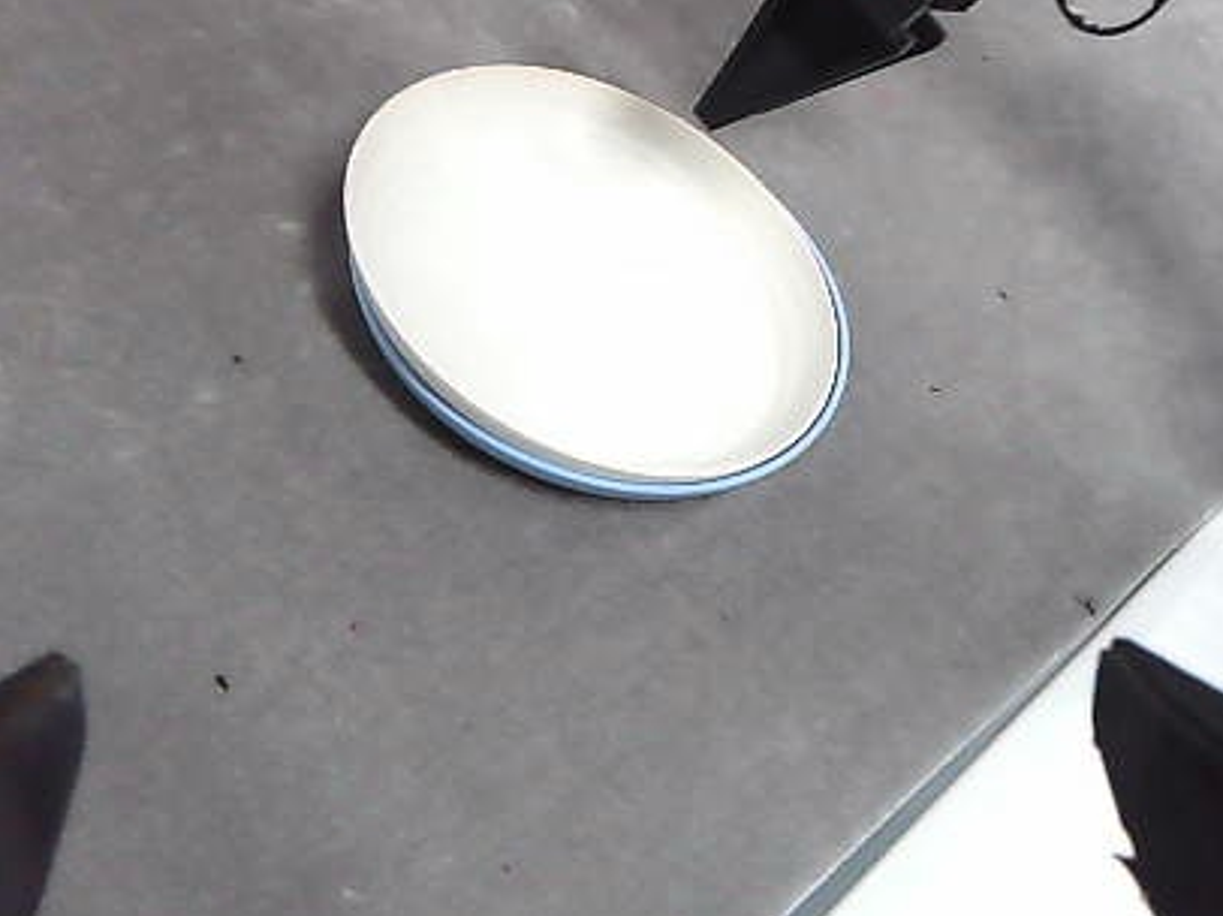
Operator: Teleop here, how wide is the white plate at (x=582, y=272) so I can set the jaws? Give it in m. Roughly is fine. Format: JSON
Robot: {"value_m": 0.20}
